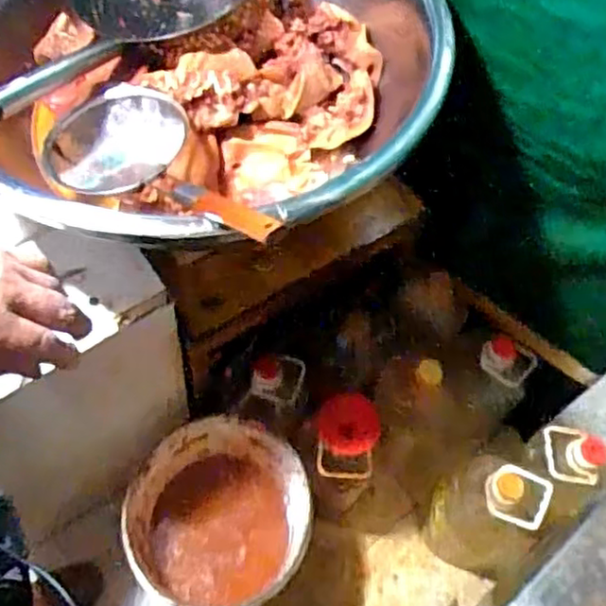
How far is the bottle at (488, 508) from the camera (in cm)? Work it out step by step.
Opposite edges: (510, 460), (462, 570)
Actual span: about 21.0 cm
Apparent span = sqrt((510 - 462)^2 + (570 - 460)^2) = 120 px
Focal length: about 670 px
Distance = focal length * actual span / apparent span = 670 * 21.0 / 120 = 117.2 cm
